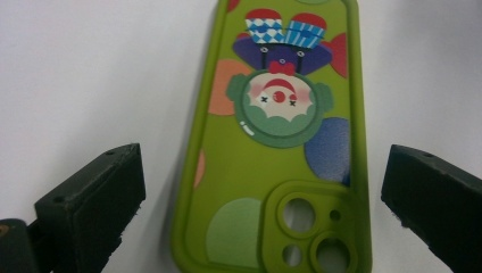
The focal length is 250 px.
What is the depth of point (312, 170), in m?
0.10
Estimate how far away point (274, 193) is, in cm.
9.6
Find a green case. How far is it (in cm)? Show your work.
Pixel: (273, 154)
Edges: (190, 136), (365, 136)
Size in the image = 365 - 190 = 175 px
Real size ~ 7.5 cm
Distance = focal length * real size / size in the image = 250 * 7.5 / 175 = 10.7 cm
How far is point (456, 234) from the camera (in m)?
0.06
